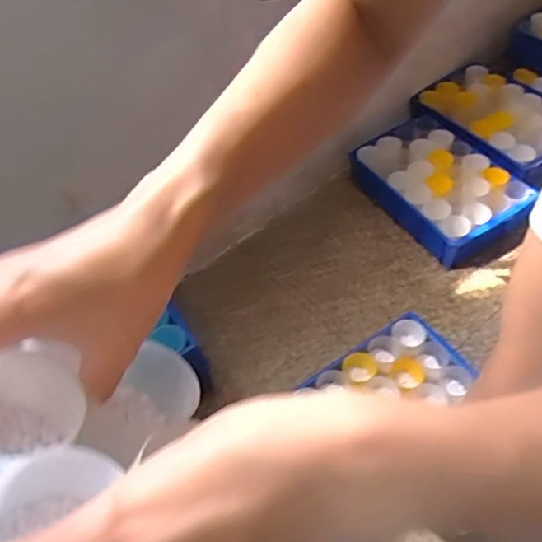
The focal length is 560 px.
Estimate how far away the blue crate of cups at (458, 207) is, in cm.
144.4
